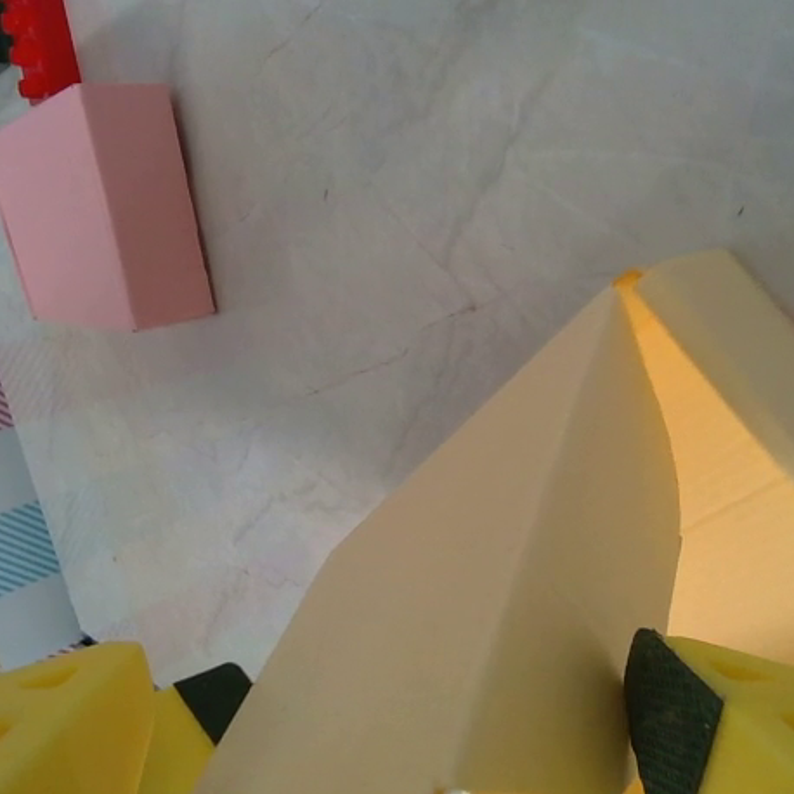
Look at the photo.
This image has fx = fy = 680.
Question: vertical gripper-frame offset to the paper box at (85, 174) (centimeters)?
Answer: up: 3.9

Question: Looking at the image, how far left or right of the fingertips is the paper box at (85, 174) (centimeters)?
Answer: left: 12.8

